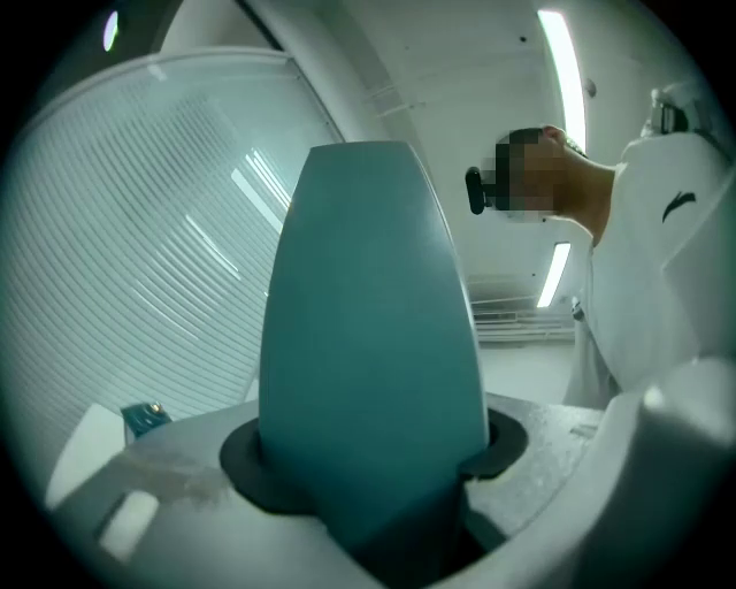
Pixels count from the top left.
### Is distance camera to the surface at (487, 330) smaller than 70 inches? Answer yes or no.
no

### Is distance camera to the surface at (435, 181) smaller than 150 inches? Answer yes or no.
yes

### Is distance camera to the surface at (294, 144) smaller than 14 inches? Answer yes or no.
no

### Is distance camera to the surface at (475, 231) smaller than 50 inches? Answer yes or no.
no

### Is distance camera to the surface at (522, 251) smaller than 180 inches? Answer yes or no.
yes

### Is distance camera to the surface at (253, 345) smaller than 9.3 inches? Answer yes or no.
no

